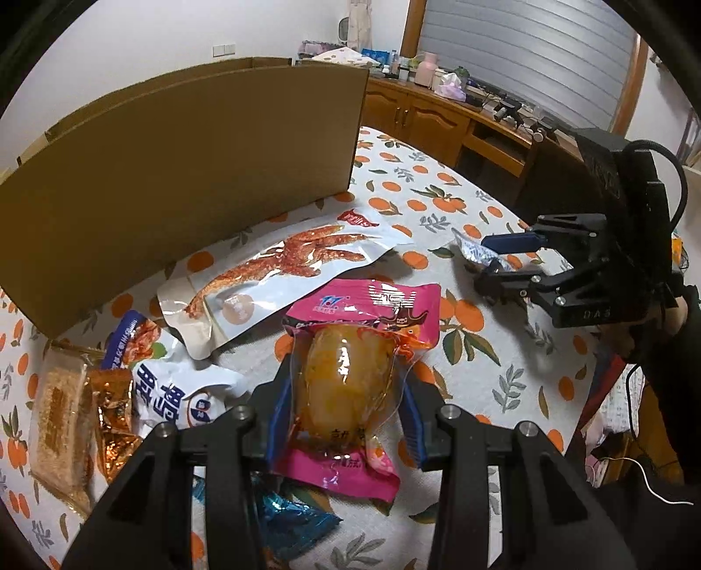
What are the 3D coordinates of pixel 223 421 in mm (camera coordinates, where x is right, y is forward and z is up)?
(-39, 71, -41)

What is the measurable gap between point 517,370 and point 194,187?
0.245 meters

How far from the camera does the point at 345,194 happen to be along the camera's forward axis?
0.248 m

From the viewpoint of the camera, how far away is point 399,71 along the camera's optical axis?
1306 millimetres

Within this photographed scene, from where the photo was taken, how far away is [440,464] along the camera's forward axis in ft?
0.214

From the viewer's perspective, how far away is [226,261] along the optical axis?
0.177 m

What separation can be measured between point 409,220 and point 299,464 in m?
0.211

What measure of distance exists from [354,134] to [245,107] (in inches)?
4.09

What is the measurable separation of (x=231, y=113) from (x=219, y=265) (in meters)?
0.103

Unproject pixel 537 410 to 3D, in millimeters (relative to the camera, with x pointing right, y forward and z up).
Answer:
(127, 134, -80)

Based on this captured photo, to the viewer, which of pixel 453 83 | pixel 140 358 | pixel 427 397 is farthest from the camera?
pixel 453 83

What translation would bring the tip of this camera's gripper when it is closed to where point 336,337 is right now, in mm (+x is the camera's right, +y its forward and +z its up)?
(-4, -26, 16)

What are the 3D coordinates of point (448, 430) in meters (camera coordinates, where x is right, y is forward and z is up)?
(0.031, 0.071, -0.043)

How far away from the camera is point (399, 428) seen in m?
0.124

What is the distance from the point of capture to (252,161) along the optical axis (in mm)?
159

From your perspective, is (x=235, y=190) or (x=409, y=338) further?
(x=235, y=190)

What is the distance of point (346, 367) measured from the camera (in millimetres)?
96

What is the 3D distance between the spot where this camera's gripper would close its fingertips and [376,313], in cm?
2.8

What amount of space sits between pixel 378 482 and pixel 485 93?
5.803ft

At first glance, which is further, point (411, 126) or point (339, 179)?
point (411, 126)

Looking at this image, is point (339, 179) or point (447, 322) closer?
point (447, 322)

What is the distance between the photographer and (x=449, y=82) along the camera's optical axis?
1022 millimetres

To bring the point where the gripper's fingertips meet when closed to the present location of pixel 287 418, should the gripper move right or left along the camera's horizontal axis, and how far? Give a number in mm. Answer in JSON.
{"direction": "left", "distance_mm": 21}

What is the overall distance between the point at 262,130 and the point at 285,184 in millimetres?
54

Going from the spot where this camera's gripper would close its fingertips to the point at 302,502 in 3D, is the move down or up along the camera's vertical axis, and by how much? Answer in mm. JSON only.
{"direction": "down", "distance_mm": 63}

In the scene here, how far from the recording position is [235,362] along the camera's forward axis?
0.134 metres

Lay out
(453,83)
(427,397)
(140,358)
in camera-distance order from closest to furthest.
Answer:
(427,397) < (140,358) < (453,83)
